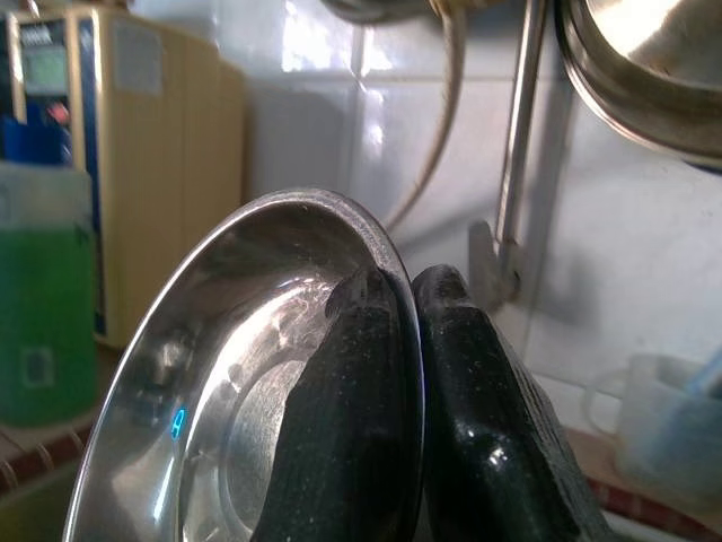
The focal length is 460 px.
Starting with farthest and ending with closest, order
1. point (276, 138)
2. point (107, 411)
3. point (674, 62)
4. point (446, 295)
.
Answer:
point (276, 138)
point (674, 62)
point (107, 411)
point (446, 295)

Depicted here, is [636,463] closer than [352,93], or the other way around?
[636,463]

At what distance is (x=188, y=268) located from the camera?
7.06 inches

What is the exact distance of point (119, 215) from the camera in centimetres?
35.0

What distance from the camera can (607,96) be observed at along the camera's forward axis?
30.2 cm

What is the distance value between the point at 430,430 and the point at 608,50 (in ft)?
0.989

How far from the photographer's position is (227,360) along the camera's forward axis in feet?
0.622

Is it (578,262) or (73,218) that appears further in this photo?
(578,262)

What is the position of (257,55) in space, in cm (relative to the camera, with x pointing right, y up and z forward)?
(-11.0, 22.1, 48.4)

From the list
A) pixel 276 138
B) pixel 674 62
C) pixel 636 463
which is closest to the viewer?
pixel 674 62

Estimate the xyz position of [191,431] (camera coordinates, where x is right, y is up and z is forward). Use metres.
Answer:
(-0.070, -0.069, 0.187)

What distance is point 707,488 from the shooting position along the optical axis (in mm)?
283

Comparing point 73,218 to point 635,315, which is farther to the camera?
point 635,315

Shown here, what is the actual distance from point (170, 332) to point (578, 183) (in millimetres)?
305

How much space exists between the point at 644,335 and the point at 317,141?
33.3cm

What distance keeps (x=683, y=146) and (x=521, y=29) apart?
0.440ft

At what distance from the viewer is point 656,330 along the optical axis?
13.16 inches

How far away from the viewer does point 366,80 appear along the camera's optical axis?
0.427 metres

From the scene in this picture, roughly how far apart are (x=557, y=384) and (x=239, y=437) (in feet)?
0.955

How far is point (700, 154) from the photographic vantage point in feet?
0.932

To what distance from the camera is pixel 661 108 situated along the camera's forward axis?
0.903 ft

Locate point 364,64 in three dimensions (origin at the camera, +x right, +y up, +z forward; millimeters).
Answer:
(4, 186, 426)

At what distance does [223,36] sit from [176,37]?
0.480 ft
